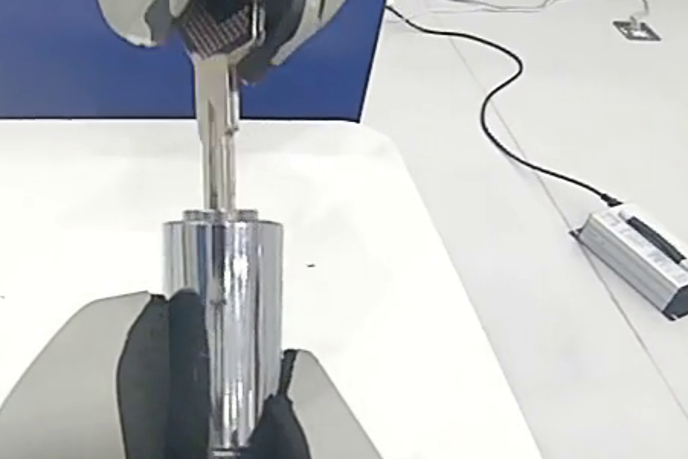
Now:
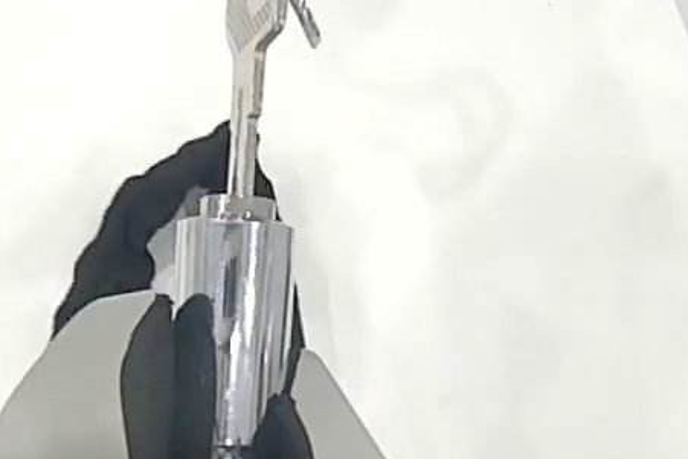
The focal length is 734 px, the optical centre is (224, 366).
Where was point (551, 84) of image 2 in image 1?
[414, 433]
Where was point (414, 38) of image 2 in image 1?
hidden
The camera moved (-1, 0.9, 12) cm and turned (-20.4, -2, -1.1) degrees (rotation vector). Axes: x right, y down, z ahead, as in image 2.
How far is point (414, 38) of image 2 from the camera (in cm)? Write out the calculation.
Same point in image 1: hidden, so can't triangulate
Depth by eye ≈ 32.9 cm
